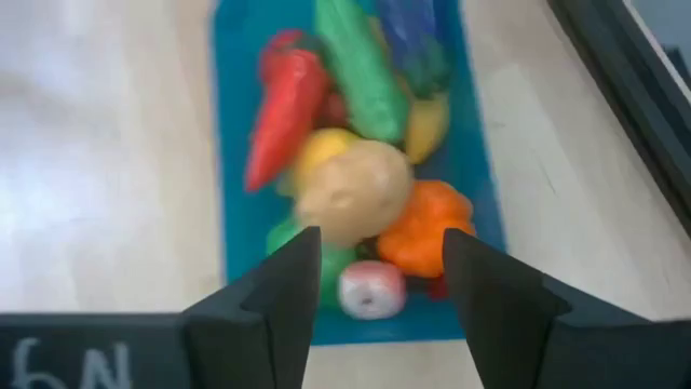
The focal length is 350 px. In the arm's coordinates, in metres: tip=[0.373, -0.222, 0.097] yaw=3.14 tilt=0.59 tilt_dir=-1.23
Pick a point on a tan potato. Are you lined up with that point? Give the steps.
Tan potato: at (351, 200)
Spot straight below the gripper: (396, 255)
Error right in the image: about -0.016 m
Error up in the image: about 0.023 m
Image right, in the arm's axes = (cos(yaw), sin(yaw)) = (cos(3.14), sin(3.14)) = (-1.000, 0.002)
Image up, in the arm's axes = (-sin(yaw), cos(yaw)) = (-0.002, -1.000)
Move = error right * image right + error up * image up = -0.016 * (-1.000, 0.002) + 0.023 * (-0.002, -1.000) = (0.016, -0.023) m
Target = tip + move = (0.373, -0.222) + (0.016, -0.023) = (0.389, -0.245) m
Distance to move = sqrt(0.016^2 + (-0.023)^2) = 0.028 m
Lined up (within 0.02 m)? 0.028 >= 0.02, so no
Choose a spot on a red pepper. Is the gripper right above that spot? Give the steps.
Red pepper: at (283, 103)
Spot straight below the gripper: (396, 255)
Error right in the image: about -0.050 m
Error up in the image: about 0.073 m
Image right, in the arm's axes = (cos(yaw), sin(yaw)) = (cos(3.14), sin(3.14)) = (-1.000, 0.002)
Image up, in the arm's axes = (-sin(yaw), cos(yaw)) = (-0.002, -1.000)
Move = error right * image right + error up * image up = -0.050 * (-1.000, 0.002) + 0.073 * (-0.002, -1.000) = (0.050, -0.073) m
Target = tip + move = (0.373, -0.222) + (0.050, -0.073) = (0.423, -0.295) m
Distance to move = sqrt(0.050^2 + (-0.073)^2) = 0.088 m
Lined up (within 0.02 m)? 0.088 >= 0.02, so no
